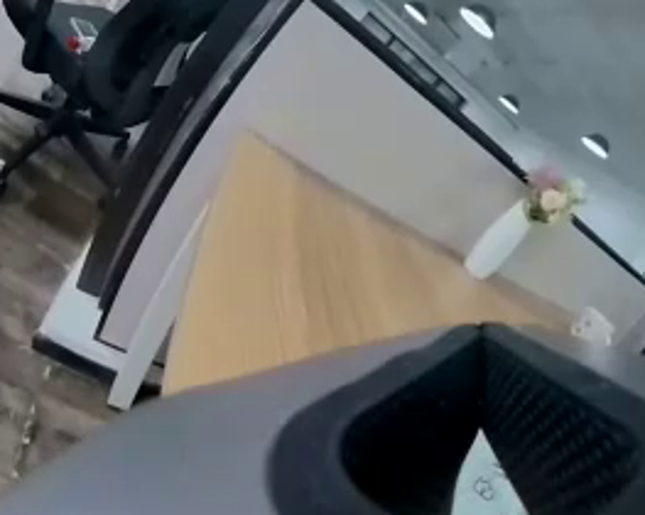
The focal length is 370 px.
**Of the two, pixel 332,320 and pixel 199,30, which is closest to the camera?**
pixel 332,320

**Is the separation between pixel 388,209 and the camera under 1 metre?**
yes

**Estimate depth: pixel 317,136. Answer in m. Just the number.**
0.646

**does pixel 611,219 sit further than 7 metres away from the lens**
no

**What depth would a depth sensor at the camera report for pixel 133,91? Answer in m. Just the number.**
1.071

